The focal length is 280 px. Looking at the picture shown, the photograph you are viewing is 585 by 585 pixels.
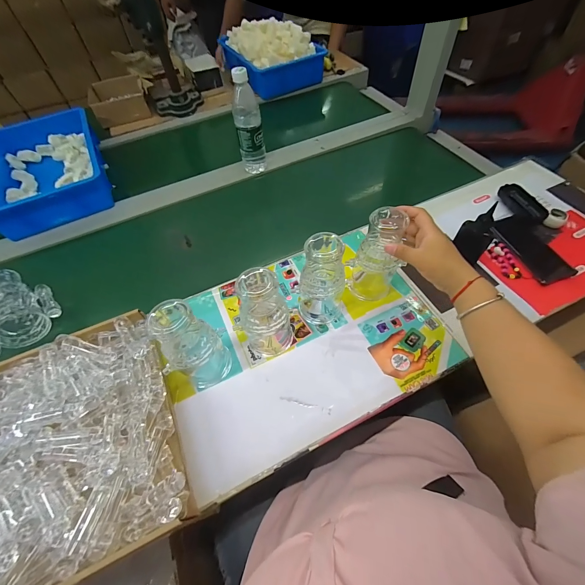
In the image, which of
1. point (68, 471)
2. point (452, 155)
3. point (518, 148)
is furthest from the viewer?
point (518, 148)

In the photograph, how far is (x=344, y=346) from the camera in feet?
1.594

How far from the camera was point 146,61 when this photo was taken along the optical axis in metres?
1.682

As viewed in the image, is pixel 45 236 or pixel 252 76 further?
pixel 252 76

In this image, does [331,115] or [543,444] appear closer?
[543,444]

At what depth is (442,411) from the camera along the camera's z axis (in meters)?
0.550

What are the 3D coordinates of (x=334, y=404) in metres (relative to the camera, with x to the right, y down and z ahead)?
(0.065, 0.173, 0.440)

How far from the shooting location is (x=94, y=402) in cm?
40.6

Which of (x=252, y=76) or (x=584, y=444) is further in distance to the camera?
(x=252, y=76)

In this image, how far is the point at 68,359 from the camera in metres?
0.413

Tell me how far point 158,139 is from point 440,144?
0.937 metres

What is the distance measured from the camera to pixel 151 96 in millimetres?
999

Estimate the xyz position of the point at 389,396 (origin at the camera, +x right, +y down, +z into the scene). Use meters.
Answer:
(0.150, 0.161, 0.440)

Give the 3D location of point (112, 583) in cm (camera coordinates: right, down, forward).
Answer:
(-32.7, 53.0, 51.7)

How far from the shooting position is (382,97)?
3.703 ft

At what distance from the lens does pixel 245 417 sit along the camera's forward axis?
1.432 ft

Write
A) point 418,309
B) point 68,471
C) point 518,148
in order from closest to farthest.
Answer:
point 68,471
point 418,309
point 518,148

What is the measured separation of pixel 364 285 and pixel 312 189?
547mm

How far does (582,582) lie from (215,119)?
4.083 feet

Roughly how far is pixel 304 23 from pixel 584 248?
5.224ft

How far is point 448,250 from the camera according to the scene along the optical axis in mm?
381

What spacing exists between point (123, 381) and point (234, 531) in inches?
12.15

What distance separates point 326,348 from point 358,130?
720mm
